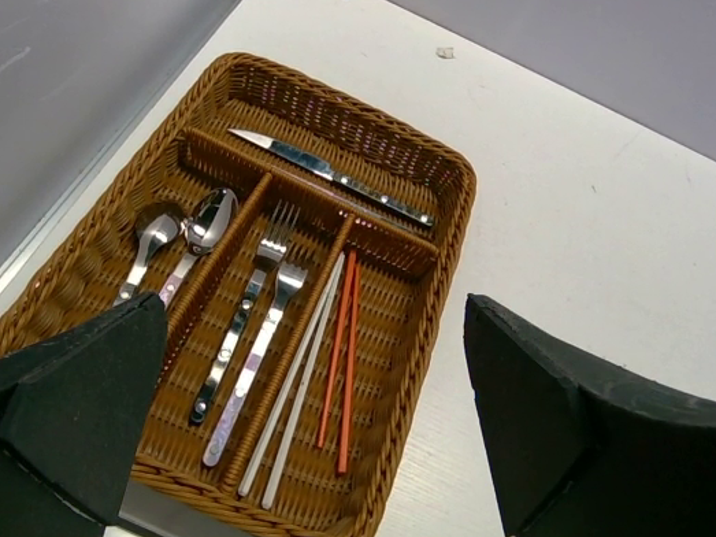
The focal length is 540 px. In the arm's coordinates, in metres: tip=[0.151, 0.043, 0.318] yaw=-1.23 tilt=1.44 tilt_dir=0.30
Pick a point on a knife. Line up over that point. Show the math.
Knife: pixel (292, 154)
Where the gripper would land: (212, 472)
Error right in the picture ~ 0.044 m
Error up in the picture ~ 0.312 m
Picture right, in the arm's axes = (cos(yaw), sin(yaw)) = (cos(-1.23), sin(-1.23)) = (0.334, -0.942)
Picture up, in the arm's axes = (-sin(yaw), cos(yaw)) = (0.942, 0.334)
Move = error right * picture right + error up * picture up = 0.044 * (0.334, -0.942) + 0.312 * (0.942, 0.334) = (0.309, 0.063) m
Target = tip + move = (0.151, 0.043) + (0.309, 0.063) = (0.460, 0.106) m
Distance to move = sqrt(0.309**2 + 0.063**2) = 0.315 m
Lined up before moving (within 0.02 m)? 0.315 >= 0.02, so no
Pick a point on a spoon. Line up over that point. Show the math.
Spoon: pixel (215, 211)
Where the gripper would land: (212, 472)
Error right in the picture ~ -0.026 m
Error up in the picture ~ 0.215 m
Picture right, in the arm's axes = (cos(yaw), sin(yaw)) = (cos(-1.23), sin(-1.23)) = (0.334, -0.942)
Picture up, in the arm's axes = (-sin(yaw), cos(yaw)) = (0.942, 0.334)
Move = error right * picture right + error up * picture up = -0.026 * (0.334, -0.942) + 0.215 * (0.942, 0.334) = (0.194, 0.096) m
Target = tip + move = (0.151, 0.043) + (0.194, 0.096) = (0.345, 0.139) m
Distance to move = sqrt(0.194**2 + 0.096**2) = 0.216 m
Lined up before moving (within 0.02 m)? 0.216 >= 0.02, so no
